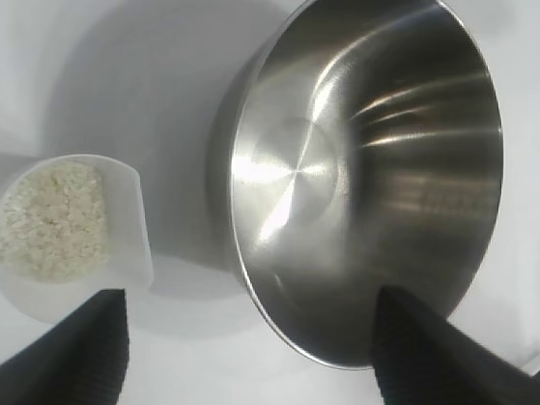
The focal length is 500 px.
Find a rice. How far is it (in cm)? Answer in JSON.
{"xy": [49, 225], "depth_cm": 23.2}
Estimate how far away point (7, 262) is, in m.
0.225
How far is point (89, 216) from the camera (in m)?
0.245
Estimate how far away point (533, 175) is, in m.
0.507
